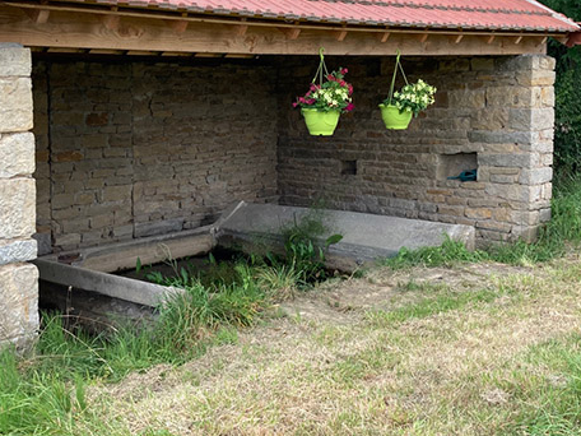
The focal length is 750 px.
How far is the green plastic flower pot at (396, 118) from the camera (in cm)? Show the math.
Opposite edges: (380, 116), (413, 116)
True size ≈ 27.1 cm
Size in the image = 413 − 380 = 33 px
Depth = focal length × true size ÷ size in the image = 750 × 27.1 ÷ 33 = 615.9 cm
